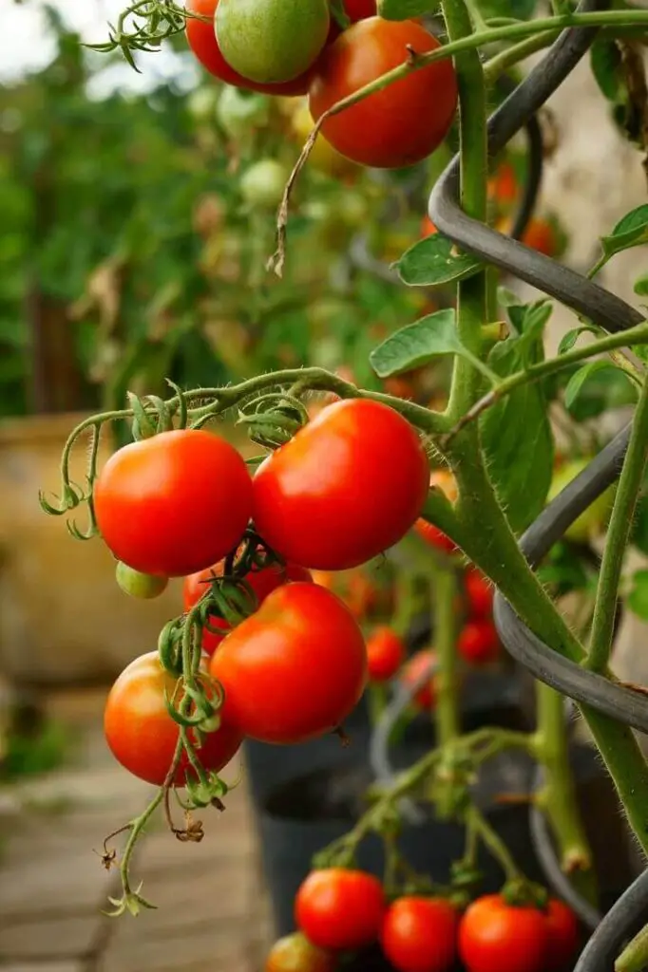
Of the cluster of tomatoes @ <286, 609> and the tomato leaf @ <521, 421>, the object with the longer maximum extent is the cluster of tomatoes.
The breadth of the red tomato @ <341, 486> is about 6.9 cm.
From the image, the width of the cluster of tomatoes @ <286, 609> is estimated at 11.5 cm.
